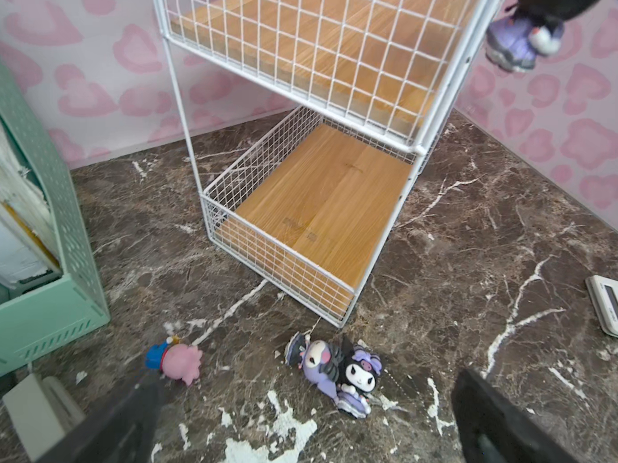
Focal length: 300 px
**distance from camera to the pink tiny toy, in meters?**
Approximately 0.286 m

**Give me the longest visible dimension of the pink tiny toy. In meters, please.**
Approximately 0.050 m

